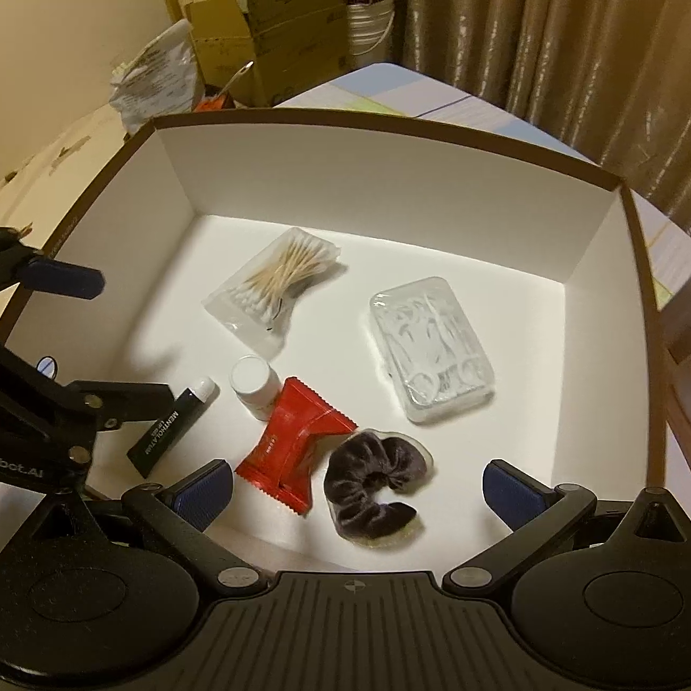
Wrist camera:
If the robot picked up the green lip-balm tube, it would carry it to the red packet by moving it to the right in the frame.
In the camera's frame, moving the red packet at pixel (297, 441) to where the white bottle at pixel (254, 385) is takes 2.4 cm to the left, 3.2 cm up and 0.4 cm back.
